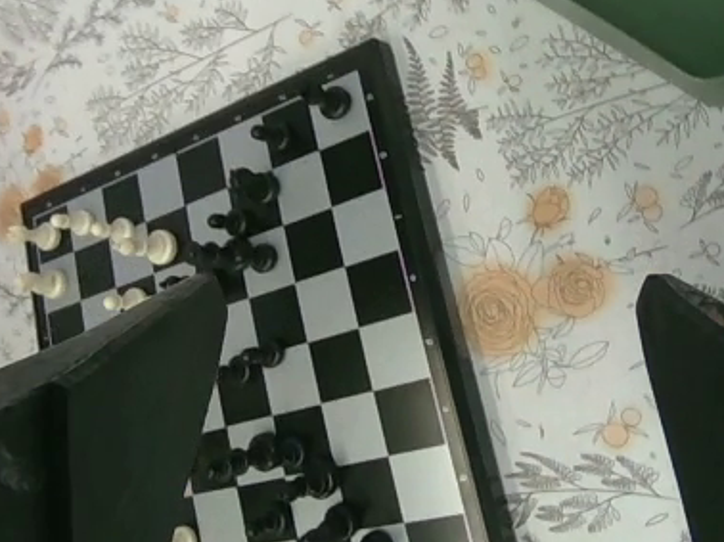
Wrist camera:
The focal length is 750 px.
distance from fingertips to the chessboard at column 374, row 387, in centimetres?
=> About 23.2 centimetres straight-line.
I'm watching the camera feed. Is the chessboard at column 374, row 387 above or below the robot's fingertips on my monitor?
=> The chessboard at column 374, row 387 appears below the robot's fingertips in the photo.
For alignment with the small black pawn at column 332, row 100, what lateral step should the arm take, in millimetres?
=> 49 millimetres left, approximately.
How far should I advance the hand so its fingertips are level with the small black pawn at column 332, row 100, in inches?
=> The small black pawn at column 332, row 100: 7.9 inches.
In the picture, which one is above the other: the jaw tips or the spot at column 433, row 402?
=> The jaw tips appear above the spot at column 433, row 402 in the picture.
